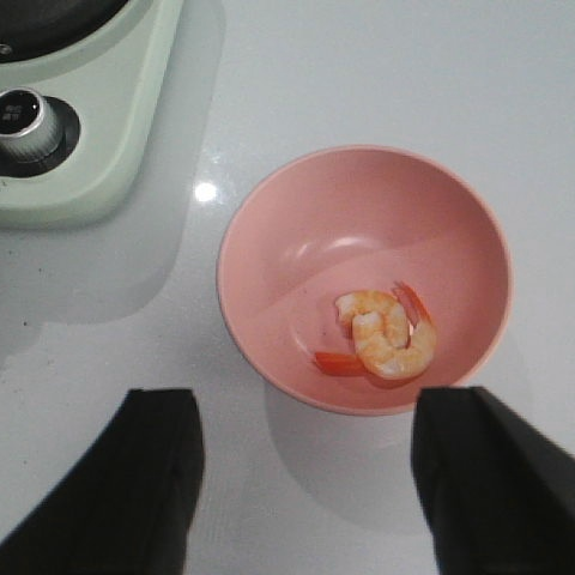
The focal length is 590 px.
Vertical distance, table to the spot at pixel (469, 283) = 3.8 centimeters
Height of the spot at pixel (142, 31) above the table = 6.0 centimeters
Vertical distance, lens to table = 30.8 centimeters
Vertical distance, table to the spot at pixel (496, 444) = 21.6 centimeters
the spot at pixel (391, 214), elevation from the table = 3.0 centimeters
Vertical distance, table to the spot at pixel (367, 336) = 2.2 centimeters
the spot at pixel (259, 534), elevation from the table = 0.0 centimeters
